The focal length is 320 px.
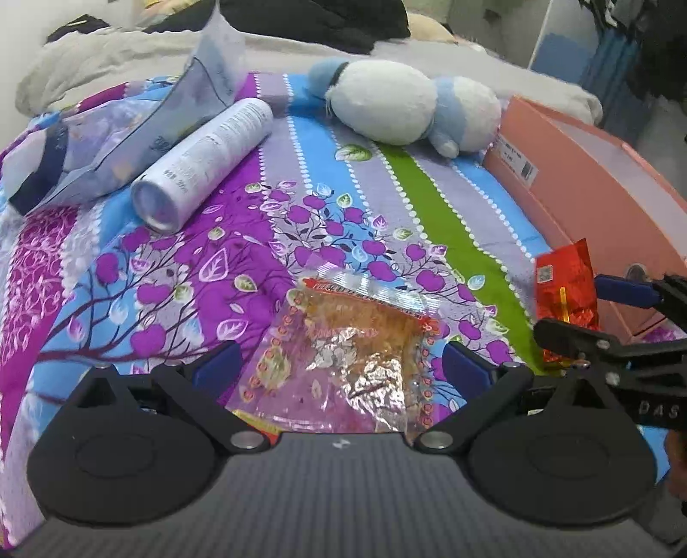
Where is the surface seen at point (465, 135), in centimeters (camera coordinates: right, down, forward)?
(15.8, -17.2, 36.8)

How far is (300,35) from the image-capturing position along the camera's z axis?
51.7 cm

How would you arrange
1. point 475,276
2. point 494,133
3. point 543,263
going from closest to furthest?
1. point 543,263
2. point 475,276
3. point 494,133

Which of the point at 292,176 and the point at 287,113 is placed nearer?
the point at 292,176

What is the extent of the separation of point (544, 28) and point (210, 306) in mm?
2261

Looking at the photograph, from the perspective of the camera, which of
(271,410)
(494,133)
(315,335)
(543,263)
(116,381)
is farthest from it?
(494,133)

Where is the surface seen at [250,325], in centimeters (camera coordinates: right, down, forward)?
(-5.6, 3.4, 18.7)

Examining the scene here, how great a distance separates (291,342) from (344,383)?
0.128 feet

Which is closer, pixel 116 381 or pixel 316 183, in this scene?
pixel 116 381

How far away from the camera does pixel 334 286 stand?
0.22 metres

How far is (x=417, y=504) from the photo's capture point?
0.137ft

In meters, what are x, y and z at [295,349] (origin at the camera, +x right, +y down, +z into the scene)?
(-0.027, 0.047, 0.182)

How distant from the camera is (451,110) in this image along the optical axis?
0.35 m

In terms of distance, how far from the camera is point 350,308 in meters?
0.20

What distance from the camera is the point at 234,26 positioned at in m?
0.46

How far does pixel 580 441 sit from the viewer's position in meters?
0.05

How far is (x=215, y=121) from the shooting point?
0.924 ft

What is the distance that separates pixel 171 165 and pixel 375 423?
23.8 centimetres

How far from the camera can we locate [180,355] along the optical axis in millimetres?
169

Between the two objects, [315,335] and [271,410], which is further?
[315,335]

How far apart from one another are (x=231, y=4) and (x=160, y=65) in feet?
0.74

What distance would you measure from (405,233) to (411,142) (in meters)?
0.16

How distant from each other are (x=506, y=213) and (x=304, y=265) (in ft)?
0.79
